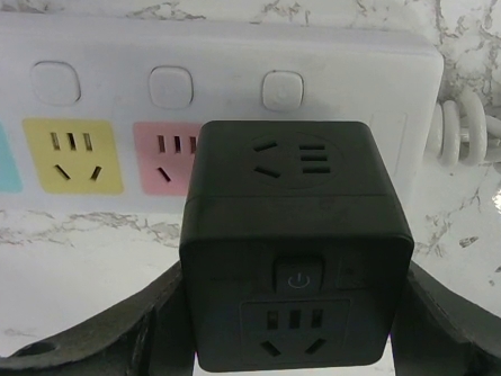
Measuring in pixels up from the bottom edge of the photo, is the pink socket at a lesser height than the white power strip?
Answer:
yes
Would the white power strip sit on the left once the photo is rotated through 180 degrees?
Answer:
no
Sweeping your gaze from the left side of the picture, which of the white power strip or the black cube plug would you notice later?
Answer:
the black cube plug
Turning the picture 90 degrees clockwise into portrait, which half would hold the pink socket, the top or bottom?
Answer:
top
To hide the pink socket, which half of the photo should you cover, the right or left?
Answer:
left
